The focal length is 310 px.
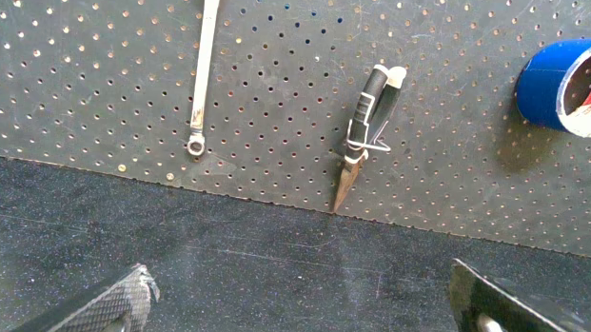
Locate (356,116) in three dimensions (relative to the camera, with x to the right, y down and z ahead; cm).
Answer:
(5.9, -4.8, 30.2)

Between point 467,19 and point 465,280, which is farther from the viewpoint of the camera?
point 467,19

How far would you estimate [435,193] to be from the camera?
0.376m

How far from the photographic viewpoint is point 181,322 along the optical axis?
225 mm

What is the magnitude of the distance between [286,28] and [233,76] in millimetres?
70

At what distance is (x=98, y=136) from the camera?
32.3 cm

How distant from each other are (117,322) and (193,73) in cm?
26.1

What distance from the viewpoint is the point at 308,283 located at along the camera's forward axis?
11.05 inches

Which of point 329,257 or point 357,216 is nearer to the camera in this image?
point 329,257

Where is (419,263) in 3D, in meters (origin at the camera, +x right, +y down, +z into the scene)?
(0.137, 0.108, 0.342)

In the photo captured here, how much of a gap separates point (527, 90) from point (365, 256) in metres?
0.239

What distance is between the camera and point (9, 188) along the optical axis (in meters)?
0.291

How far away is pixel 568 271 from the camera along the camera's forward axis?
39.8 cm

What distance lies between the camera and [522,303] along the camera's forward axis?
67 mm

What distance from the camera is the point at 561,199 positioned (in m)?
0.392

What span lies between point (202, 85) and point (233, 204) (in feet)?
0.438

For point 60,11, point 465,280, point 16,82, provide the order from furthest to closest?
point 16,82, point 60,11, point 465,280
